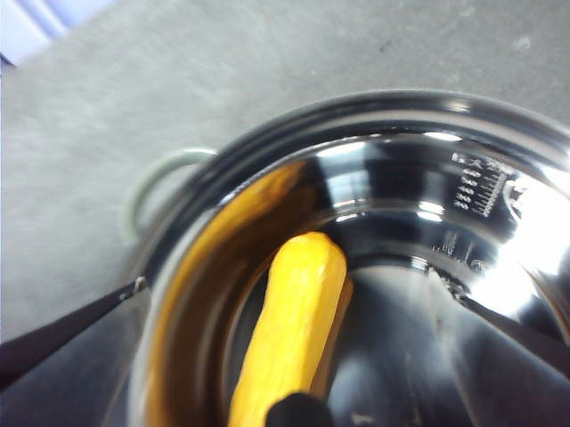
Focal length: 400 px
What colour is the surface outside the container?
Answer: Grey.
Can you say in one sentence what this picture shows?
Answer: It shows a yellow, corn-like object inside a shiny, dark pot on a grey surface.
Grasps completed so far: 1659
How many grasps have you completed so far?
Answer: I have completed 1659 grasps so far.
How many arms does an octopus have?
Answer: An octopus has eight arms.
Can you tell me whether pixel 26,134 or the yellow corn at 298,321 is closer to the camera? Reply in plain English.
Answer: In this photo, of pixel 26,134 and the yellow corn at 298,321, the one closer to the camera is the yellow corn at 298,321.
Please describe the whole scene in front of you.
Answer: A yellow, corn-like object is inside a shiny, dark, round container that has measuring marks on its inner wall. The container is on a grey surface, with a pale loop visible beside it. Dark parts of my gripper show at the edges of the view.
